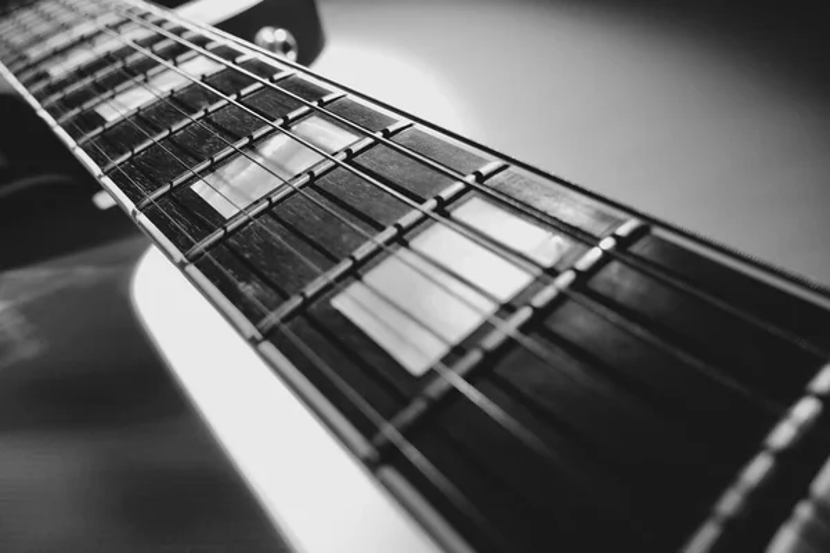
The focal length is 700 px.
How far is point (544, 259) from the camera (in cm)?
9.7
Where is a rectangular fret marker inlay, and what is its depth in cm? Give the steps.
Location: (435, 292)
Endpoints: (365, 331), (540, 228)
Apparent size = sqrt((540 - 365)**2 + (331 - 228)**2) = 203 px
True size ~ 2.8 cm
Depth = focal length * true size / apparent size = 700 * 2.8 / 203 = 9.7 cm
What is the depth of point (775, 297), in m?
0.085
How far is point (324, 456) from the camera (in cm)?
10.3
